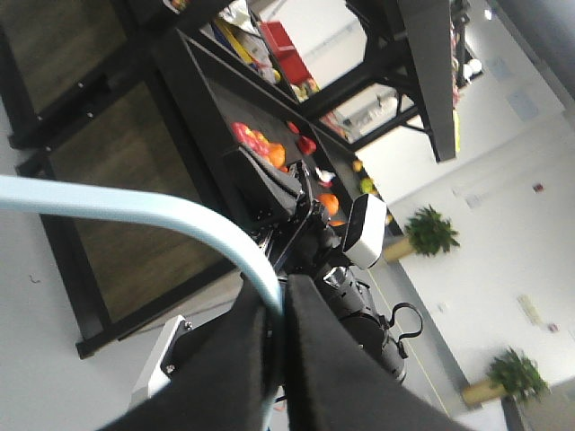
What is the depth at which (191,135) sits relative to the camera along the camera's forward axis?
123.1 cm

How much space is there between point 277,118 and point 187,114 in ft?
3.063

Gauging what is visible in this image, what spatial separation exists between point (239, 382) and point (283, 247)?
325 millimetres

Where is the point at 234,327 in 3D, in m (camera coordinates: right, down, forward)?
(-0.008, 0.026, 0.089)

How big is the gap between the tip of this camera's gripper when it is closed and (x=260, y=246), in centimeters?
26.9

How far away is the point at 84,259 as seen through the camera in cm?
138.5

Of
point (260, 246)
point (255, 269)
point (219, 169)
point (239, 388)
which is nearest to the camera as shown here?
point (239, 388)

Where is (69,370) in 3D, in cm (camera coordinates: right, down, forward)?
(-60.2, 50.4, 130.8)

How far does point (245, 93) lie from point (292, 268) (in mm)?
1406

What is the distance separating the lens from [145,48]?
129.0cm

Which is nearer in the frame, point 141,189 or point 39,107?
point 141,189

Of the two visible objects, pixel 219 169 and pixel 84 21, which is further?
pixel 84 21

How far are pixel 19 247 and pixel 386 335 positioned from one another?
4.222 ft

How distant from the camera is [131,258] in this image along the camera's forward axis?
4.321 feet

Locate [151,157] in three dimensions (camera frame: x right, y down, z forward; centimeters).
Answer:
(-36.5, -11.7, 130.1)

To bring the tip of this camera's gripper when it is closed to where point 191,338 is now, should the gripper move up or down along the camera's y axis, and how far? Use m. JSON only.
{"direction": "down", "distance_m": 0.129}

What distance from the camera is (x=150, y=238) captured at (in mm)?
1292

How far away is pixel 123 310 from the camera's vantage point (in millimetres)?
1322

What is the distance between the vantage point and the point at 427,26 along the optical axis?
1.151 m

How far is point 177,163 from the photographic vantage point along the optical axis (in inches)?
49.97

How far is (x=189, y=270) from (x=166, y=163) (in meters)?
0.313

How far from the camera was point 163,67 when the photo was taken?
4.108 feet

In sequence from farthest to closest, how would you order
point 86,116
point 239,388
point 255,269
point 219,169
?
point 86,116 → point 219,169 → point 255,269 → point 239,388

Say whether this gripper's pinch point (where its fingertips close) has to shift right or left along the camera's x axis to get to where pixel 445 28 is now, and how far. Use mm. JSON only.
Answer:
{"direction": "right", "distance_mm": 440}

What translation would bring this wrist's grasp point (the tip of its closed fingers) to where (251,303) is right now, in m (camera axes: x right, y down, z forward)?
(-0.006, -0.006, -0.021)

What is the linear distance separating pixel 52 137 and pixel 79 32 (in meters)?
0.373
